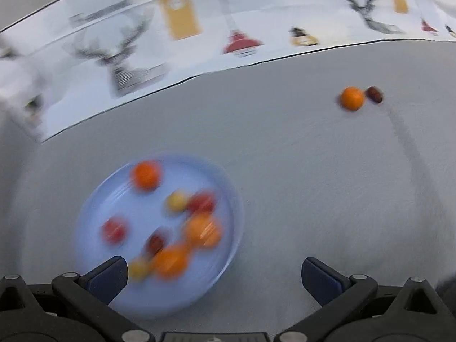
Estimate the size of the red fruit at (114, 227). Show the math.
Real size ≈ 3.1 cm
Endpoints: (114, 216), (114, 244)
Apparent size = 244 − 216 = 28 px
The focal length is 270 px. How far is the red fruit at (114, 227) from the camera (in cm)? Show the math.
Distance = focal length × real size / apparent size = 270 × 3.1 / 28 = 29.9 cm
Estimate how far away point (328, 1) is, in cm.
46.9
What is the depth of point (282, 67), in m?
0.434
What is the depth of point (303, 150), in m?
0.333
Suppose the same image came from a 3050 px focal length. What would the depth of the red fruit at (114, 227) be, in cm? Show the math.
Distance = focal length × real size / apparent size = 3050 × 3.1 / 28 = 337.7 cm
